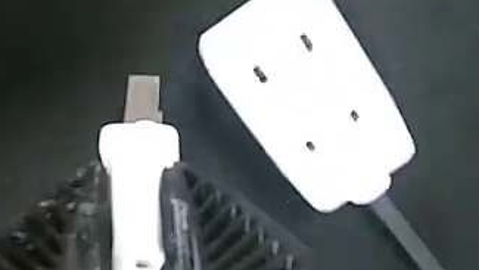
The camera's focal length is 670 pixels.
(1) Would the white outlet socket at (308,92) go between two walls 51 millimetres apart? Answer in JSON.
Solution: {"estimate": true}
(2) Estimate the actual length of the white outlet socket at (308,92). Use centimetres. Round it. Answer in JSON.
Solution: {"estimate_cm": 5}
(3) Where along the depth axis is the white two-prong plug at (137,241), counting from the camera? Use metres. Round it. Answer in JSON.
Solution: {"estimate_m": 0.12}
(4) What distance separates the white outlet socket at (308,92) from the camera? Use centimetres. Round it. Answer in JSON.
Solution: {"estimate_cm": 15}
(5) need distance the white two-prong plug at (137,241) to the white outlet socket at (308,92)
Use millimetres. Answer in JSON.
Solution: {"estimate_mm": 50}
